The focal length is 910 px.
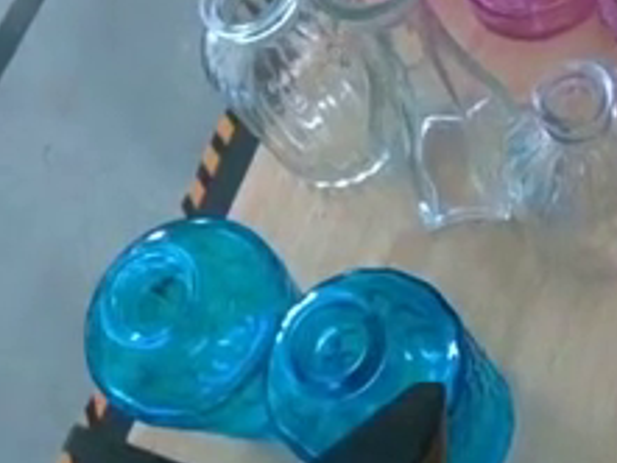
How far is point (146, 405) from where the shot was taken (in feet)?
0.96

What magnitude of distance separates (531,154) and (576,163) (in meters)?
0.02

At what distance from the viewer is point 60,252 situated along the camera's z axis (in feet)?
5.71

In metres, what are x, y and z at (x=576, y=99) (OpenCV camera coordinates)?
(0.088, -0.044, 0.290)

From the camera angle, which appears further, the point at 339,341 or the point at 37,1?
the point at 37,1

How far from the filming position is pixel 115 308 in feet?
0.96

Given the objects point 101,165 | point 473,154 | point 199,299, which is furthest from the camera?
point 101,165

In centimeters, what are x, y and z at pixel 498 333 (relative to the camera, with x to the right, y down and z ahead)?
(7.2, 3.9, 33.7)

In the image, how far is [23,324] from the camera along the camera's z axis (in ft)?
5.58

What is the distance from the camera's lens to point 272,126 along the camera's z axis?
13.63 inches

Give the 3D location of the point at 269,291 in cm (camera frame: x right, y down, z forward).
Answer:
(-1.1, 1.9, 29.8)

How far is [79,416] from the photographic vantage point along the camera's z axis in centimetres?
157.6

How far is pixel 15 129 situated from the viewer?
1.91 metres

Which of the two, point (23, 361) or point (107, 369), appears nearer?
point (107, 369)

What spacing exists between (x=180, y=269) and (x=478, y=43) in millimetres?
179

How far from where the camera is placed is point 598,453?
0.30m

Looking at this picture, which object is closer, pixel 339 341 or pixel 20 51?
pixel 339 341

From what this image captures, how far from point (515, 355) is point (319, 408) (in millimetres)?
109

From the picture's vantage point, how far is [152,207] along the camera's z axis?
1707 mm

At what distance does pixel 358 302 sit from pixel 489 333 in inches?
3.97

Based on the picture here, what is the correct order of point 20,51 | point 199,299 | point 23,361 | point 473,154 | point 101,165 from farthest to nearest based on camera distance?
point 20,51, point 101,165, point 23,361, point 473,154, point 199,299

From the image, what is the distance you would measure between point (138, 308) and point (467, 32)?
0.645ft

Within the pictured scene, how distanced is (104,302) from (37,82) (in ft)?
5.72
